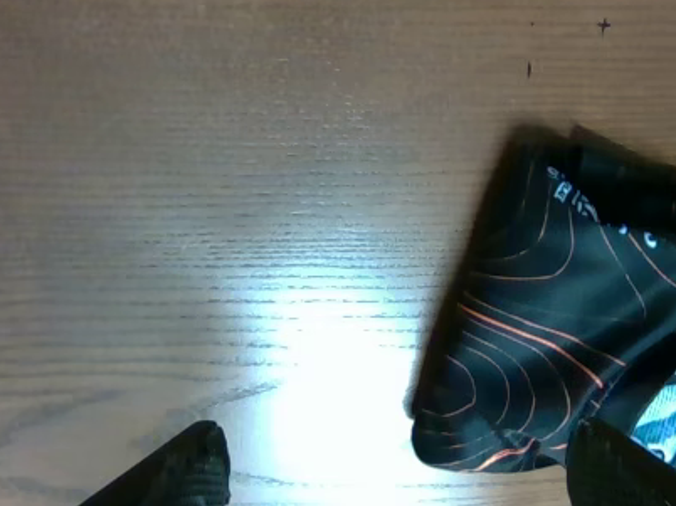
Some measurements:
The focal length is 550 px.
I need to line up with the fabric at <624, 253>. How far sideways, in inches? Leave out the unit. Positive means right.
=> 4.0
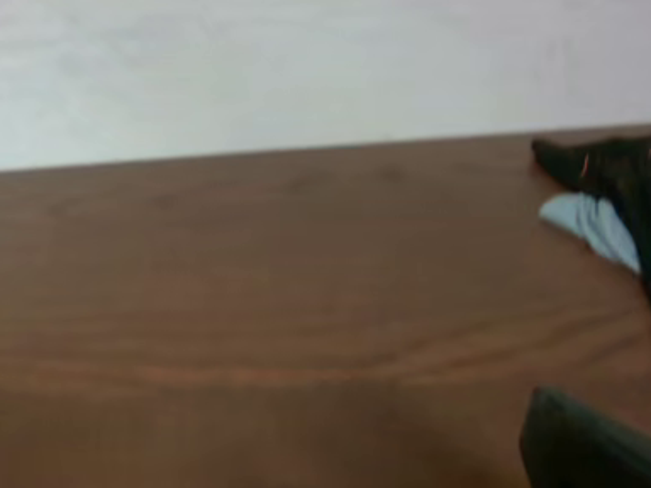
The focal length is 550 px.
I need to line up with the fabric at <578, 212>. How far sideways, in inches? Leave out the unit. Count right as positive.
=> 9.7
